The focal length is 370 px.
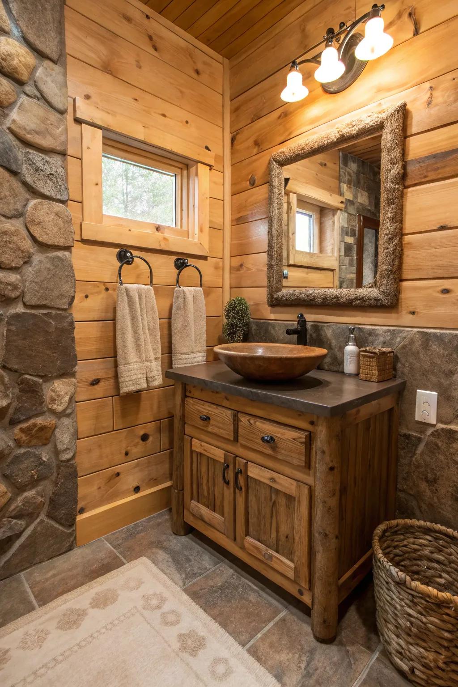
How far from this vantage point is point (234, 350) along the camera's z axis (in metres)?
1.71

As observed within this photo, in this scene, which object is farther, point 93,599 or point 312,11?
point 312,11

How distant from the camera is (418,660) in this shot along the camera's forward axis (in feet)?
3.46

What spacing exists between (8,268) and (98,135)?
2.38 ft

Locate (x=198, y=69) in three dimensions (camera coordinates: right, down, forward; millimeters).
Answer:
(-168, -1508, 2041)

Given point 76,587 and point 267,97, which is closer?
point 76,587

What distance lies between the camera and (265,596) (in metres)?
1.42

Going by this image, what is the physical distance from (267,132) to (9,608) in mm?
2406

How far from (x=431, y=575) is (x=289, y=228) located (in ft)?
5.14

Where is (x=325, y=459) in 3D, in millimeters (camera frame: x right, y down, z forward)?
(303, 364, 1166)

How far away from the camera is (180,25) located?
1.92 metres

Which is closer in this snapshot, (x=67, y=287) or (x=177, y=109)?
(x=67, y=287)

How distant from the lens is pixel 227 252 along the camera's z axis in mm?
2246

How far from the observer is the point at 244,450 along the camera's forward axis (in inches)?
56.9

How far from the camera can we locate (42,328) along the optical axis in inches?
59.9

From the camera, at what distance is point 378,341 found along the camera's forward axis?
5.10ft

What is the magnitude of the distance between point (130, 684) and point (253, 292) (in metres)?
1.71

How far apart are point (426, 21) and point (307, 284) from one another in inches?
42.0

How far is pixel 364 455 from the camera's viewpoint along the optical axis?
53.1 inches

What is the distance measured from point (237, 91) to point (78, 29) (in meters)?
0.91

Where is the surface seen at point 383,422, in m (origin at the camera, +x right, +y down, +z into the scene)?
(0.60, 0.31, 1.45)
